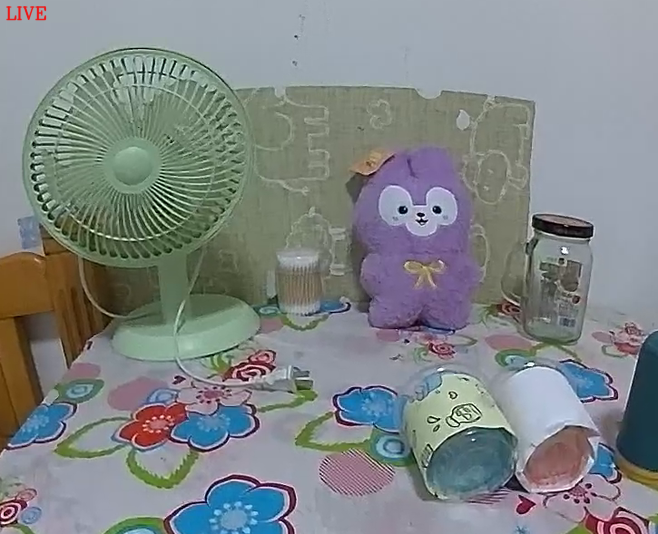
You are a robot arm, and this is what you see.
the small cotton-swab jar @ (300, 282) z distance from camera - 27.1 in
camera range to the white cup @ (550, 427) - 12.9 in
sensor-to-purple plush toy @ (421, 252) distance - 24.7 in
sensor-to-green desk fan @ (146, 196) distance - 19.3 in
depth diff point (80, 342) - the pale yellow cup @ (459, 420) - 14.4 in
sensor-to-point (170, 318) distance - 24.3 in
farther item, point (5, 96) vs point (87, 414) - Point (5, 96)
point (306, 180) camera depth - 27.8 in
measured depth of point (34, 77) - 25.3 in
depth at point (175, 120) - 19.0 in
